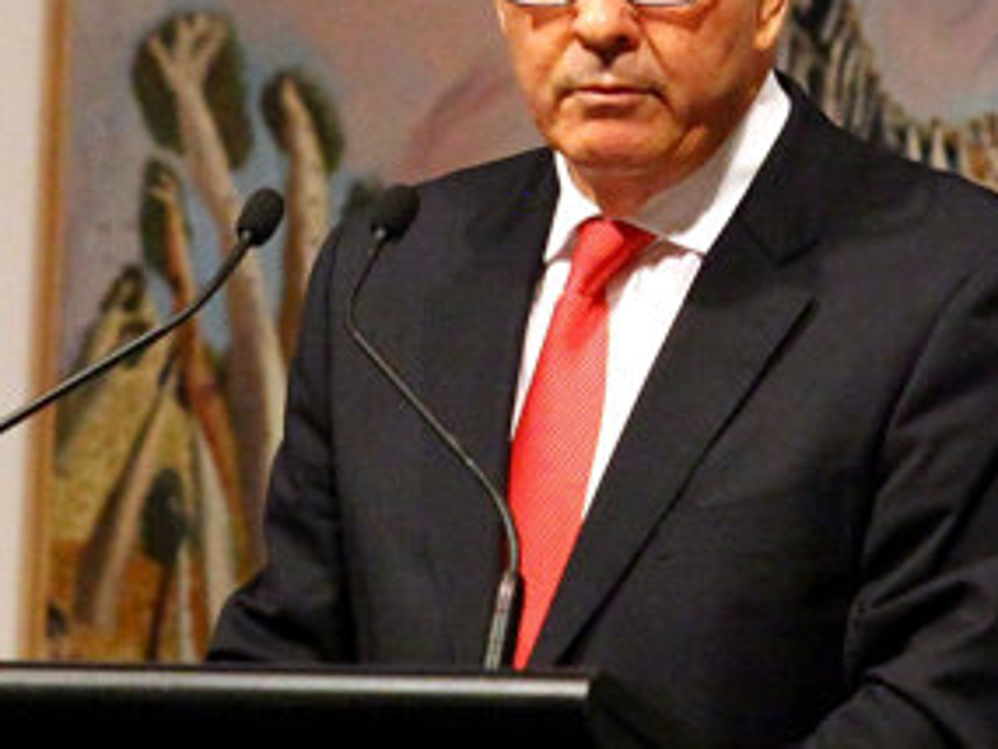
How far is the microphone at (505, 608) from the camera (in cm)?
498.0
